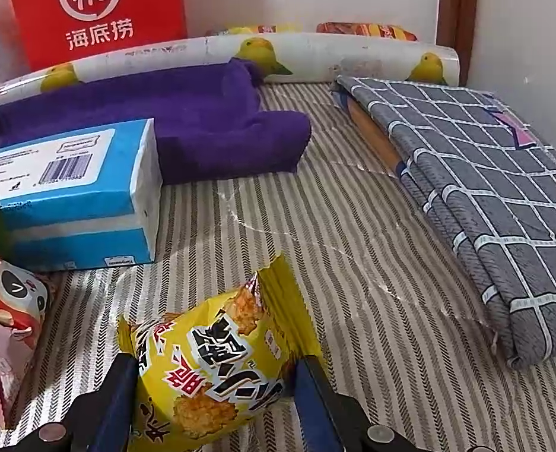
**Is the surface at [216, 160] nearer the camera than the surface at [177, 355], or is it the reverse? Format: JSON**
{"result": "surface at [177, 355]"}

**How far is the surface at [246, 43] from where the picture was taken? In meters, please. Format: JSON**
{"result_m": 0.407}

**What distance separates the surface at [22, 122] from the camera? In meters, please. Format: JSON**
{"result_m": 0.370}

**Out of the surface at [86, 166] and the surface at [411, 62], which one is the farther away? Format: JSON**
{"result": "surface at [411, 62]"}

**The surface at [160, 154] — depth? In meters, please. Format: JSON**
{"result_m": 0.253}

